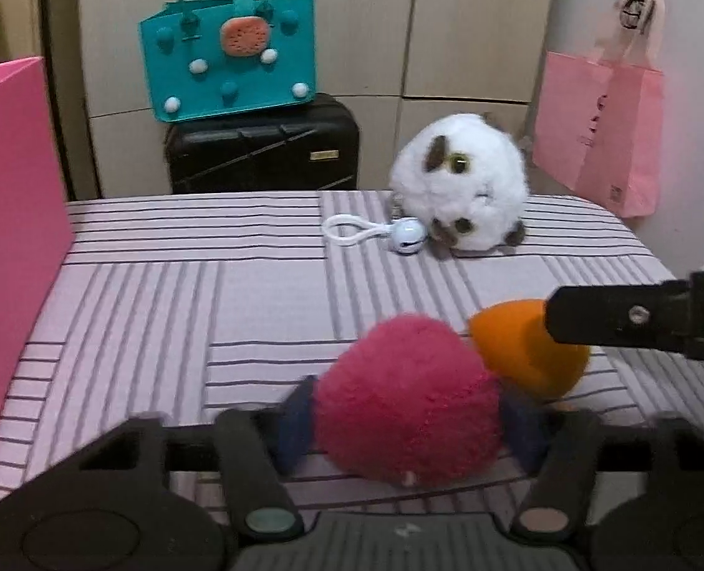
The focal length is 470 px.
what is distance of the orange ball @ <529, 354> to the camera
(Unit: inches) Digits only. 6.4
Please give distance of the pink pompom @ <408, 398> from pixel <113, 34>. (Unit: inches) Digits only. 37.6
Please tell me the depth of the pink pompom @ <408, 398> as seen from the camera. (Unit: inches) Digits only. 5.4
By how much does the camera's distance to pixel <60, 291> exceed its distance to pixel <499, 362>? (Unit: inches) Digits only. 1.6
